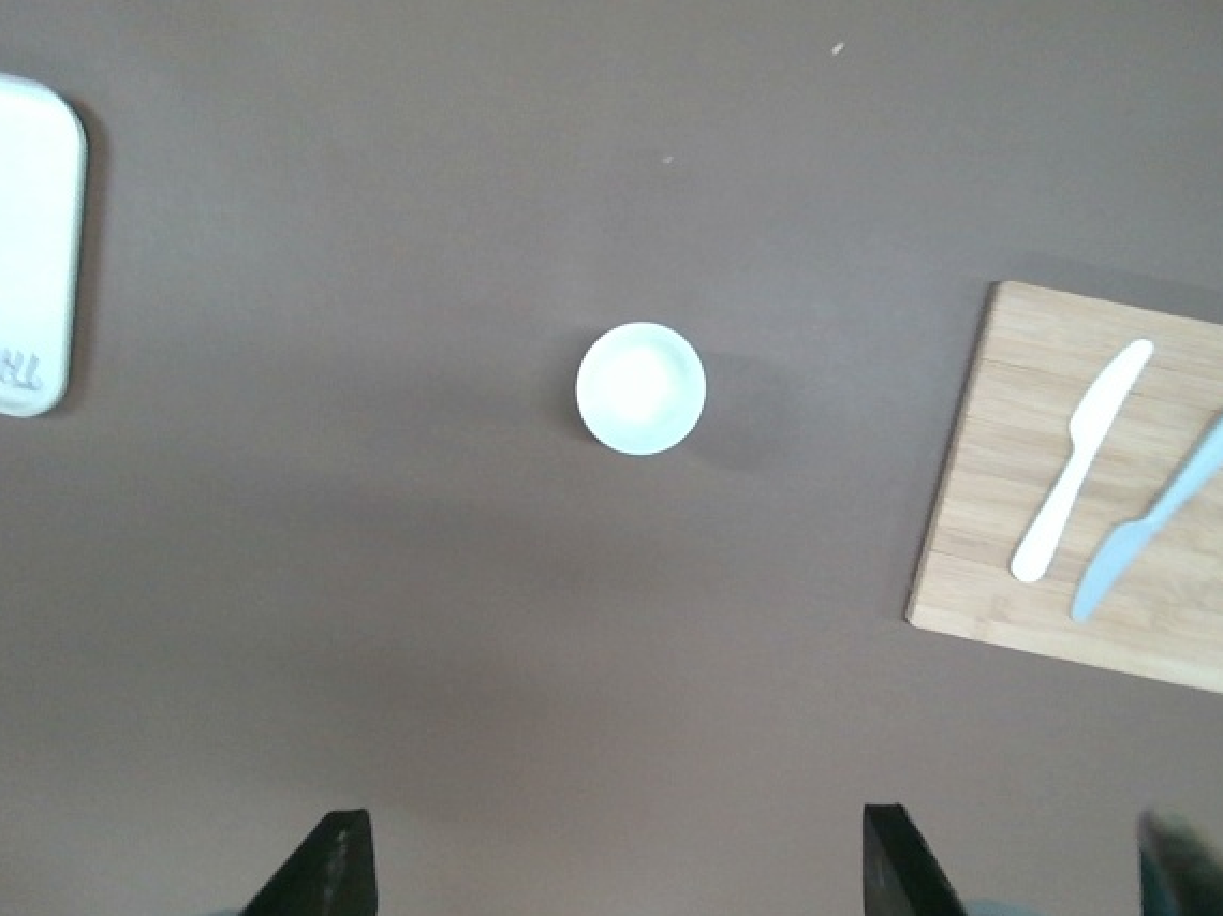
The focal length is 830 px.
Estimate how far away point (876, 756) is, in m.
0.60
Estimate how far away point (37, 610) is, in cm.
61.7
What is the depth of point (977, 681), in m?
0.59
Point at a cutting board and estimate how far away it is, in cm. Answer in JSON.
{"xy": [1194, 614], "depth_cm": 56.0}
